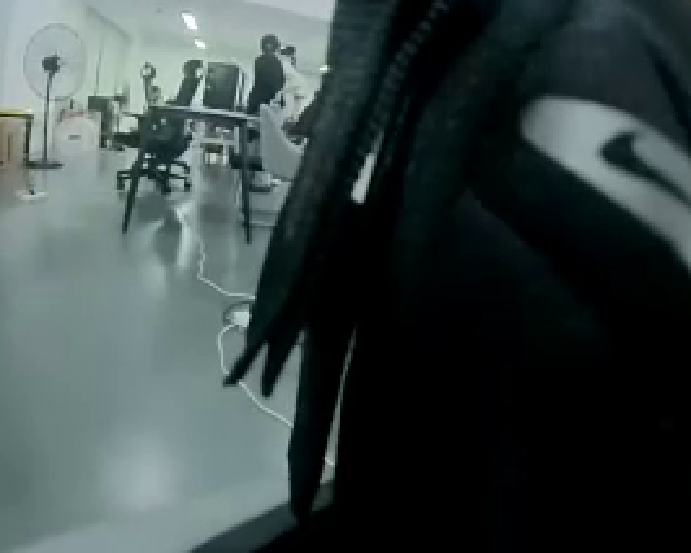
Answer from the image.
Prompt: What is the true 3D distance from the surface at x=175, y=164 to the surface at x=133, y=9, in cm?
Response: 271.6 cm

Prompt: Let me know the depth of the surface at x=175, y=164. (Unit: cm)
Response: 359.8 cm

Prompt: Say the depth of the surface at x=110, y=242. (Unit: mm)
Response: 2171 mm

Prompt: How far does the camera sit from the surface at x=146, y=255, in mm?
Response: 2075 mm

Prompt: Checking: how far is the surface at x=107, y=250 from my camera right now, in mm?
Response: 2060 mm

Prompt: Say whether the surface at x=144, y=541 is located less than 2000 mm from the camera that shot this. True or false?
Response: True

